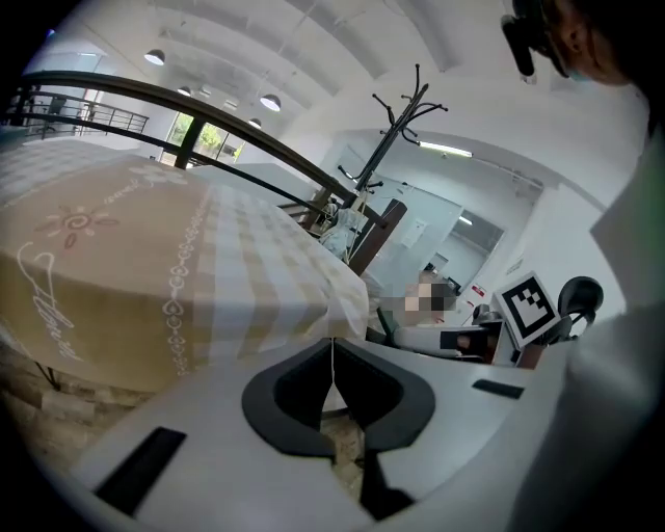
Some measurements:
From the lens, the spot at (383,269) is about 3.724 metres away.
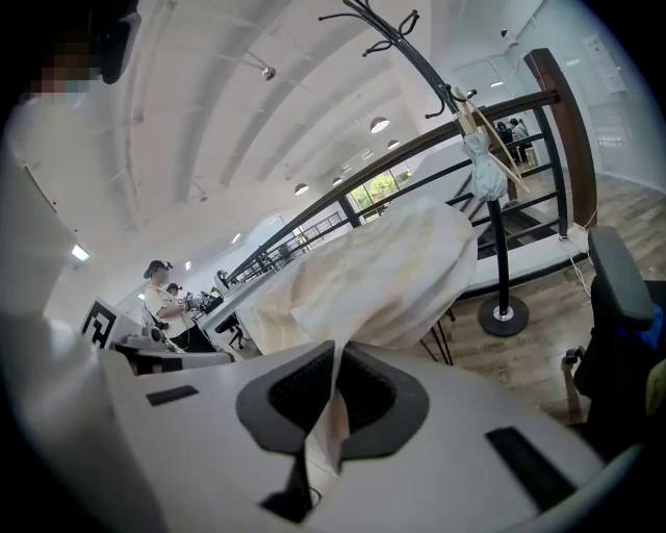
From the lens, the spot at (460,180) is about 1.612 metres away.
